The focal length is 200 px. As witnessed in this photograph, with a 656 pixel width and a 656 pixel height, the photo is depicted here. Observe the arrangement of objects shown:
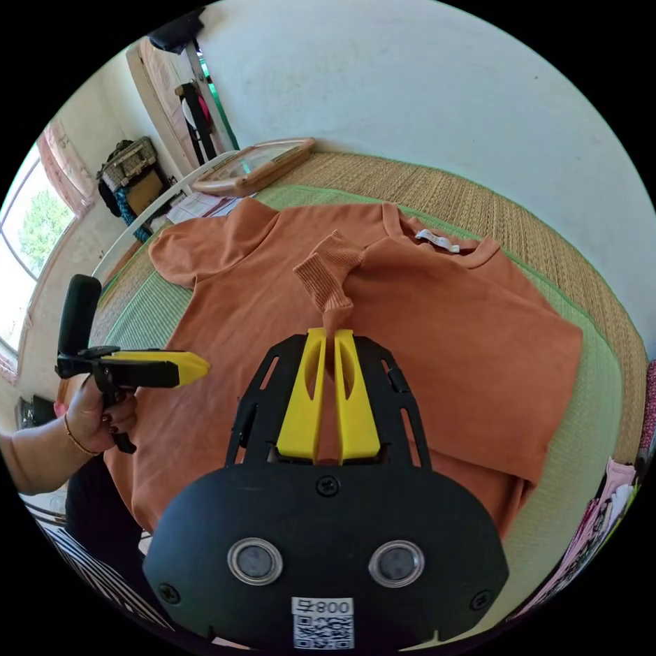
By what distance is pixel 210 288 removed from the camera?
11.30 inches

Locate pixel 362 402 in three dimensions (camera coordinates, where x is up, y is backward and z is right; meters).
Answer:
(-0.030, -0.074, 0.014)

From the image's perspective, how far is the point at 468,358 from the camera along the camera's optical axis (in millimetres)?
191

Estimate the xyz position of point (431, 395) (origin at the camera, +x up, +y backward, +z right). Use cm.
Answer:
(-7.1, -18.3, 11.0)

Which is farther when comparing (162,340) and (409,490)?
(162,340)

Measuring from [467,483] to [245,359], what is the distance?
1.014ft

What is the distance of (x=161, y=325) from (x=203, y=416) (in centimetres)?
22.1

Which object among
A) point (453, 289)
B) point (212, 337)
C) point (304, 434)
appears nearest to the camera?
point (304, 434)

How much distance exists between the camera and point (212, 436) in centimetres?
20.3

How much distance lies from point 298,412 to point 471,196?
558mm

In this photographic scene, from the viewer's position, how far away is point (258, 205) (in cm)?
34.1

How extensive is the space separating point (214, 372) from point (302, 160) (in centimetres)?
65.3

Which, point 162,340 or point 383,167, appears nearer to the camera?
point 162,340

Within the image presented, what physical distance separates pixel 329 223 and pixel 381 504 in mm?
371

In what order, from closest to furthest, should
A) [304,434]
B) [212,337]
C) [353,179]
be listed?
[304,434], [212,337], [353,179]

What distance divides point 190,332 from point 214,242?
0.699 feet

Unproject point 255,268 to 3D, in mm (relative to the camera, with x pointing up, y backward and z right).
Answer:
(98, -301, -119)

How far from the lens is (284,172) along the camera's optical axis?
476 mm

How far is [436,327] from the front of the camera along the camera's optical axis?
211 mm

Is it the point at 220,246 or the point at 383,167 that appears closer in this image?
the point at 220,246

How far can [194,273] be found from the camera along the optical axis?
292 mm

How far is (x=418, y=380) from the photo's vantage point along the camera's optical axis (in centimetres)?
19.1

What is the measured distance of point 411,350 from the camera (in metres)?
0.20
